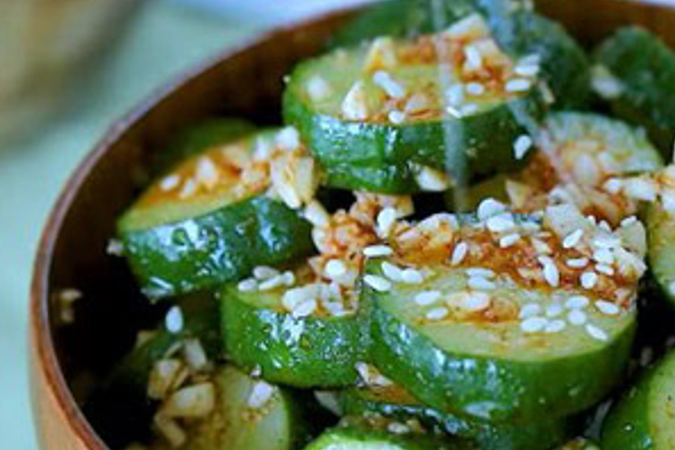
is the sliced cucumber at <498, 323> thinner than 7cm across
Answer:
yes
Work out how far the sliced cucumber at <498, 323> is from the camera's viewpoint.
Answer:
0.329m
